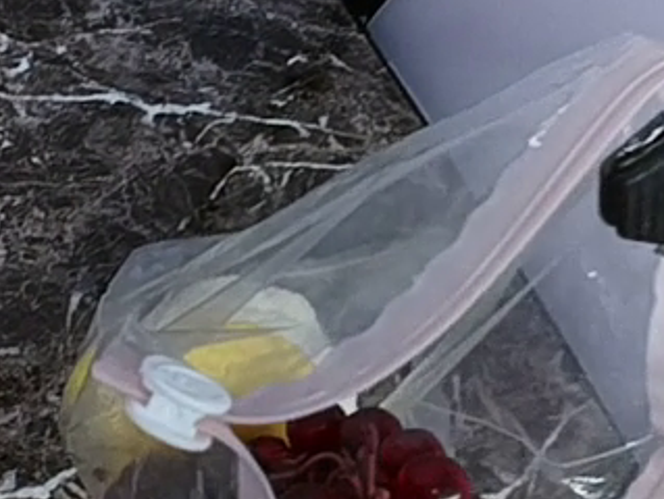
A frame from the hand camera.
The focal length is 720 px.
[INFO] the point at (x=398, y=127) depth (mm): 640
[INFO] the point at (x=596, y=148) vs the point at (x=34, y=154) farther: point at (x=34, y=154)
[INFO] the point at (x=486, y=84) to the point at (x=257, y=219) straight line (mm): 337
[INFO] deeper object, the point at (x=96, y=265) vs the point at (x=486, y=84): point at (x=486, y=84)
